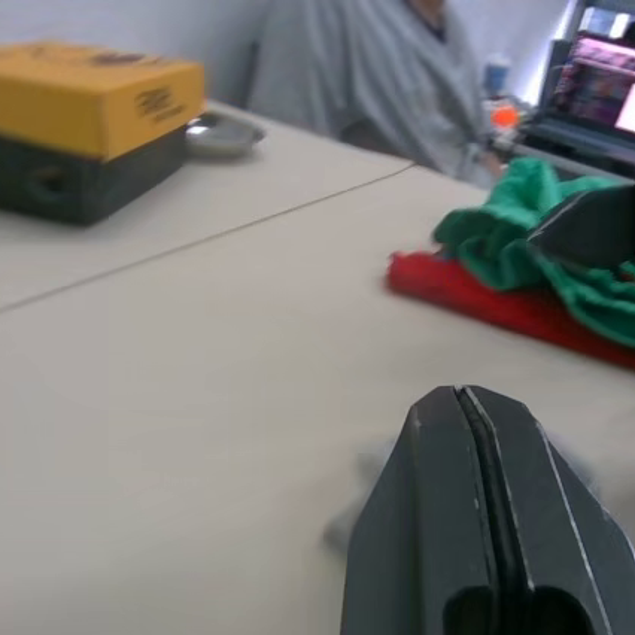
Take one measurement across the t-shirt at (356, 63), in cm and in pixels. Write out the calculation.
Real size ≈ 35.8 cm
Edge pixels: (262, 36), (481, 100)
Size in the image = √((481 - 262)² + (100 - 36)²) = 228 px
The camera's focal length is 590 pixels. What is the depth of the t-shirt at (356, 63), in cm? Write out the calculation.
Distance from the camera = focal length · real size / size in the image = 590 · 35.8 / 228 = 92.6 cm
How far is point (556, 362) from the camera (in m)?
0.370
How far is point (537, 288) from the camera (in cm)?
40.4
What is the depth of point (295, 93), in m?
0.956
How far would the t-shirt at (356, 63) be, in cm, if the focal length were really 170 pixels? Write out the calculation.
Distance from the camera = focal length · real size / size in the image = 170 · 35.8 / 228 = 26.7 cm
